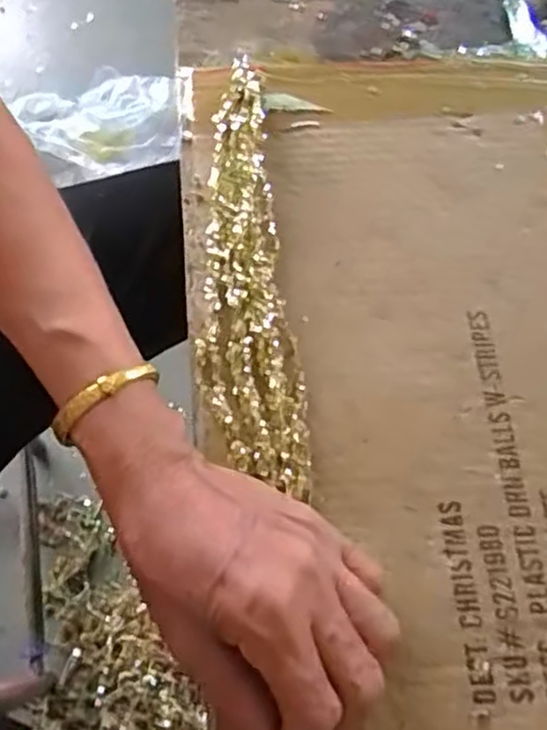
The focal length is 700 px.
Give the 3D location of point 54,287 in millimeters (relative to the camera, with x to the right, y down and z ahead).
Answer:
(-99, -36, 304)

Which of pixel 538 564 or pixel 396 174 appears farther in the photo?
pixel 396 174

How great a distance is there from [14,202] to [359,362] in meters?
0.18

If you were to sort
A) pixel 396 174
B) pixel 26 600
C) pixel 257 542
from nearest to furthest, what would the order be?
pixel 257 542 < pixel 396 174 < pixel 26 600

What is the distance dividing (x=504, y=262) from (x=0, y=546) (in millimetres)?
681

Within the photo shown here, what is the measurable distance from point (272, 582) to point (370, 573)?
0.06 meters

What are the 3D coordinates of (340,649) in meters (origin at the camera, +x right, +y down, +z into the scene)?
(0.022, 0.100, 0.272)

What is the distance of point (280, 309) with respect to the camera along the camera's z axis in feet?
1.15

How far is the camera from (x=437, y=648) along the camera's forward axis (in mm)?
323

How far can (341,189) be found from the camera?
0.39 m

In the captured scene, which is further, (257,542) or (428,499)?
(428,499)

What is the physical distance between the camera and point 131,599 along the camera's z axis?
849mm

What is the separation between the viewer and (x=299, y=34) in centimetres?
42.3

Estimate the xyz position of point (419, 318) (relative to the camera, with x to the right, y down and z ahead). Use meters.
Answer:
(0.072, -0.026, 0.364)

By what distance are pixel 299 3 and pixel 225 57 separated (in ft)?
0.22

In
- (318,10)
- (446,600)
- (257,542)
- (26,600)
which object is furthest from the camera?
(26,600)

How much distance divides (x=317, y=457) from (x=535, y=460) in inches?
3.97

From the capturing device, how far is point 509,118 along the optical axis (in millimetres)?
408

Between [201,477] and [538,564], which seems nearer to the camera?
[201,477]

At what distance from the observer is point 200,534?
0.28m

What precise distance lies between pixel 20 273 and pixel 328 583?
0.593ft

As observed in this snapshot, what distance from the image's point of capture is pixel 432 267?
0.38m

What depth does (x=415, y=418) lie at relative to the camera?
1.143 feet
